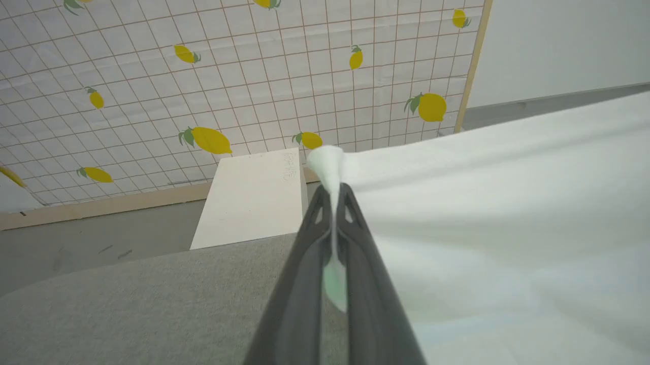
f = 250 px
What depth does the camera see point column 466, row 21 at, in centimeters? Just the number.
53

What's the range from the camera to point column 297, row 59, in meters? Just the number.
0.54

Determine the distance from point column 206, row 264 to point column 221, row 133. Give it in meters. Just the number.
0.49

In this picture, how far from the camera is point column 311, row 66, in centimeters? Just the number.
56

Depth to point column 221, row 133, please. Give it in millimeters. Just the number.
634

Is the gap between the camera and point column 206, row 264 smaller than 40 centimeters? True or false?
True.

